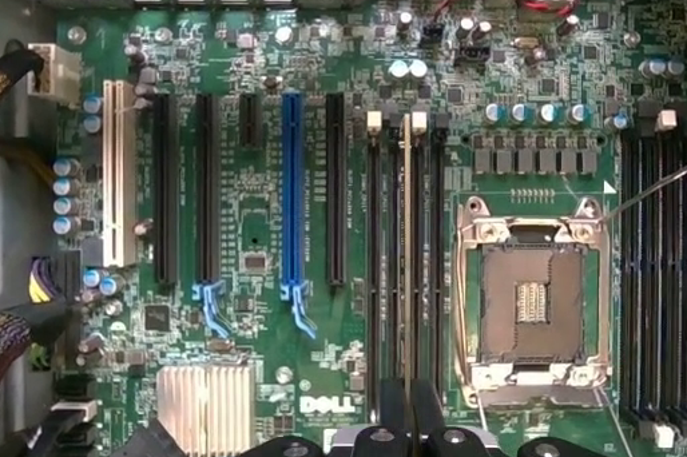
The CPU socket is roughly 8 centimeters across.
